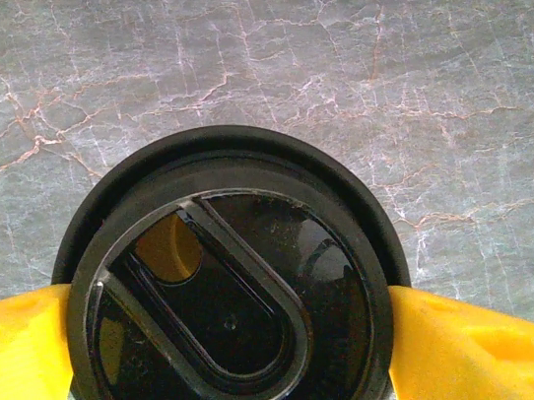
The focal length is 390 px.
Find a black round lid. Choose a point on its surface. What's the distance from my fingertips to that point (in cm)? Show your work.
Where the fingertips would meet: at (233, 305), depth ≈ 9.3 cm
Black round lid: at (231, 261), depth ≈ 8.1 cm
Forward = object depth − fingertip depth = 8.1 − 9.3 = -1.2 cm
Right of the fingertips ≈ 0.0 cm
Down from the fingertips ≈ -1.4 cm
Straight-line distance = √(forward² + right² + down²) = √((-1.2)² + 0.0² + (-1.4)²) = 1.8 cm
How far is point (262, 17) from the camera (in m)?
0.206
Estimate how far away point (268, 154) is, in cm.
9.6
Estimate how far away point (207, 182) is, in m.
0.079
